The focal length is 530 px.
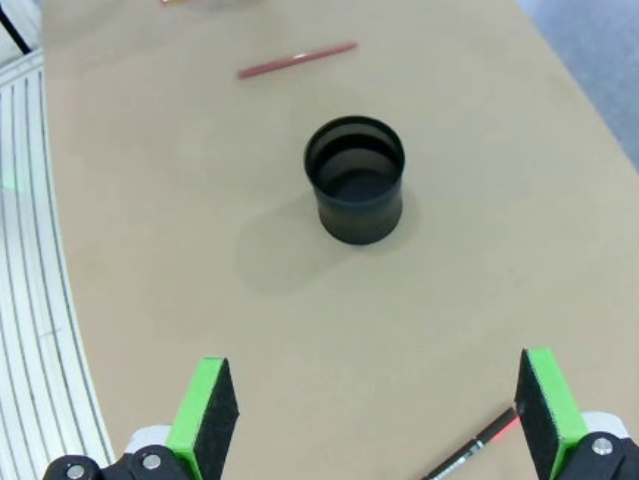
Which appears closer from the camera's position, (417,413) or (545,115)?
(417,413)

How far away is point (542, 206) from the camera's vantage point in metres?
0.498

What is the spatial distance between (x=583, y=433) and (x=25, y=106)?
0.932m

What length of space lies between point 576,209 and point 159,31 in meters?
0.545

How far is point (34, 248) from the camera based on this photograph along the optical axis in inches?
27.60

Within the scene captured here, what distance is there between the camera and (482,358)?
458 mm

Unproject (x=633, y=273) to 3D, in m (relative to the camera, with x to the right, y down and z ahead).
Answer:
(0.307, 0.036, 0.462)

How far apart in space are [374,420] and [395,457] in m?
0.038

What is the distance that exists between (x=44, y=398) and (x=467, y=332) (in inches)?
21.22

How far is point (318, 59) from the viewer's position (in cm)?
59.1

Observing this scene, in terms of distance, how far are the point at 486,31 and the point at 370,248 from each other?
0.303m

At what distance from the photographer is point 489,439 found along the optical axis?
16.71 inches

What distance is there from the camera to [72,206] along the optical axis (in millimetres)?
562

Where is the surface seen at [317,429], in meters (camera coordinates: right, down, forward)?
(-0.004, 0.167, 0.454)

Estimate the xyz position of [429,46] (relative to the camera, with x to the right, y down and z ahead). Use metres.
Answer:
(0.124, -0.223, 0.580)

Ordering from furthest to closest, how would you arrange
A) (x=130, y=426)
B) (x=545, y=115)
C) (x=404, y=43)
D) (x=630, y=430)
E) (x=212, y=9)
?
(x=212, y=9)
(x=404, y=43)
(x=545, y=115)
(x=130, y=426)
(x=630, y=430)

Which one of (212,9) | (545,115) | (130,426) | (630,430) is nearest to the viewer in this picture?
(630,430)

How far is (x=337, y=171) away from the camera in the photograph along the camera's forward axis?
0.492 meters

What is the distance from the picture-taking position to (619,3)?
1731 mm

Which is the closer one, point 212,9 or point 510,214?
point 510,214

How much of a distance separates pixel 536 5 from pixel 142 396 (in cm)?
191.6

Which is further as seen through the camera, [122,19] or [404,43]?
[122,19]

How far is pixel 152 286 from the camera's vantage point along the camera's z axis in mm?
519
